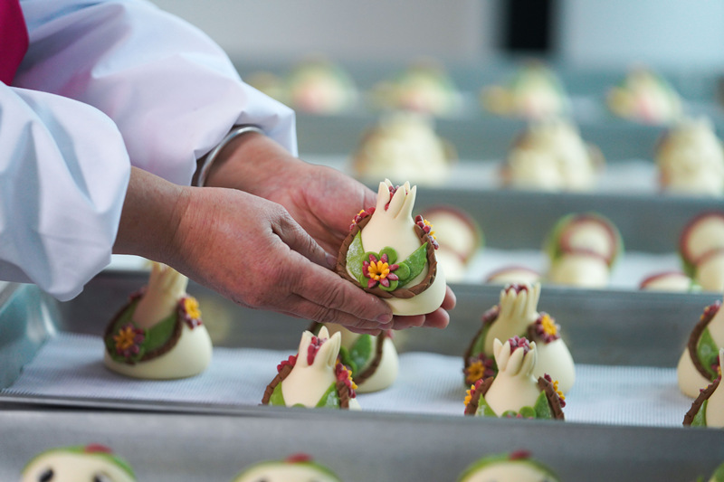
What depth does the camera see the decorated bun seen at 394,253 at? Round it. Answer: Depth: 0.81m.
How much distance separates the camera from the point at 343,392? Round it. Answer: I'd estimate 0.80m.
Report the depth value at the point at 384,269. Round it. Answer: Roughly 0.80m.
Find the distance between the point at 343,392 and the decorated bun seen at 394,253. Round it. Answer: Just about 0.10m.
what depth is the point at 42,137 at
Round it. Answer: I'd estimate 0.74m.
